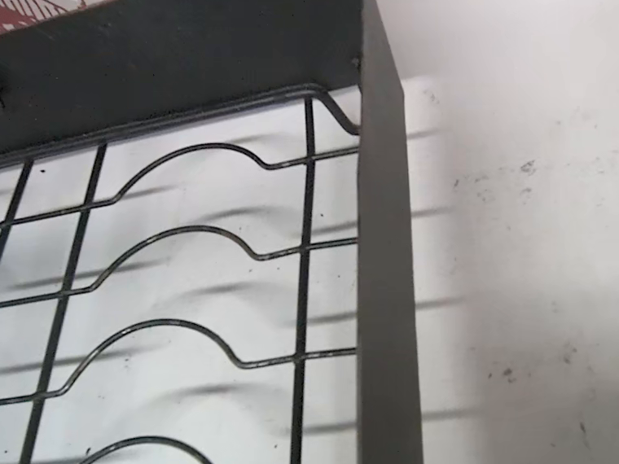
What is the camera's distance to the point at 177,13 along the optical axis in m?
0.203

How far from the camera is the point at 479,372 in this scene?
160 millimetres

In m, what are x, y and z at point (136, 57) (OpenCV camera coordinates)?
(-0.058, -0.056, 0.218)

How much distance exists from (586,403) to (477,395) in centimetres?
3.2

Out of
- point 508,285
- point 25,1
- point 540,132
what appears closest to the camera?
point 508,285

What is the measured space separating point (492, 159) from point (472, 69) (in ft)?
0.149

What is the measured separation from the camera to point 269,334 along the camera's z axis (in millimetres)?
193

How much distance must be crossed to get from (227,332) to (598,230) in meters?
0.131

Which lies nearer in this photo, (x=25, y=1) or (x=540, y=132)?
(x=540, y=132)

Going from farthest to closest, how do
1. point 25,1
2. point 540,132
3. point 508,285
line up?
point 25,1
point 540,132
point 508,285

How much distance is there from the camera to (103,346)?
0.652 feet

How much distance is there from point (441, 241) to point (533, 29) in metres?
0.100

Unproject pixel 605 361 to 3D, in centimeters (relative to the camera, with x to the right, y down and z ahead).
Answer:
(8.8, 3.6, 14.6)

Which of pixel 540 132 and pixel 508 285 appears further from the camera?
pixel 540 132

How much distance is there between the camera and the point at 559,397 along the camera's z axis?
14.7cm

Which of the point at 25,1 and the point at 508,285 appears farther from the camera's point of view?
the point at 25,1

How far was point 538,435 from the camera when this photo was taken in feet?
0.471

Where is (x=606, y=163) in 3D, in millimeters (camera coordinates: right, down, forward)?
(104, -23, 179)

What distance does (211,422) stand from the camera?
0.183 m

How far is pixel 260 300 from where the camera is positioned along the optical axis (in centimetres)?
20.2

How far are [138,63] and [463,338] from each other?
0.147m

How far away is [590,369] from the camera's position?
147 mm

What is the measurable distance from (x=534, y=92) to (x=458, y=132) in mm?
33
